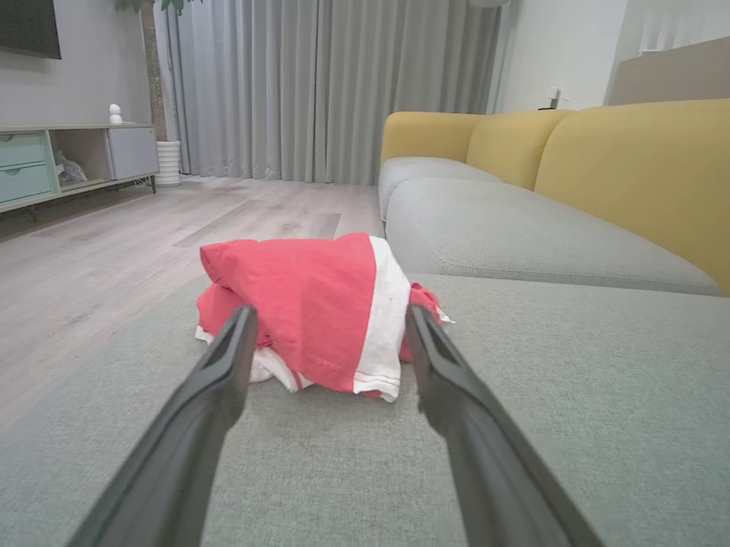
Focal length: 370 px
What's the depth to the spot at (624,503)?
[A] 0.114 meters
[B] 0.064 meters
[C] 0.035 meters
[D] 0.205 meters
D
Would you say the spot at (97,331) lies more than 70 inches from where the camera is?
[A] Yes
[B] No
B
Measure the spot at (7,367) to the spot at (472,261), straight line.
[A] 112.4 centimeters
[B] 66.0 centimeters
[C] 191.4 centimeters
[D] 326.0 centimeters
A
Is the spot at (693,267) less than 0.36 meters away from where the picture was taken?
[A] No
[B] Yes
A
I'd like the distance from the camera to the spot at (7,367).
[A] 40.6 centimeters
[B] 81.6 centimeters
B
